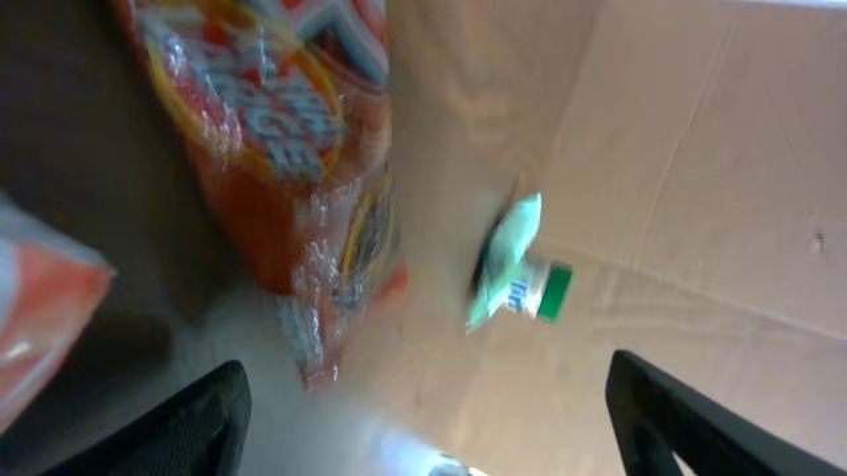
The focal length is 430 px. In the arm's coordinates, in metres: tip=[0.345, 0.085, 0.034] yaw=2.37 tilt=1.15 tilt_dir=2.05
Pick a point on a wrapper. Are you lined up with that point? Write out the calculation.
Wrapper: pixel (252, 127)
Going straight down, the gripper lands at: (254, 318)
Error right in the picture ≈ 0.001 m
Error up in the picture ≈ 0.057 m
Picture right, in the arm's axes = (cos(yaw), sin(yaw)) = (cos(2.37), sin(2.37)) = (-0.717, 0.697)
Picture up, in the arm's axes = (-sin(yaw), cos(yaw)) = (-0.697, -0.717)
Move = error right × picture right + error up × picture up = 0.001 × (-0.717, 0.697) + 0.057 × (-0.697, -0.717) = (-0.040, -0.040) m
New position = tip + move = (0.345, 0.085) + (-0.040, -0.040) = (0.305, 0.045) m
Distance to move = √((-0.040)² + (-0.040)²) = 0.057 m
Lined up (within 0.02 m)? 0.057 ≥ 0.02, so no
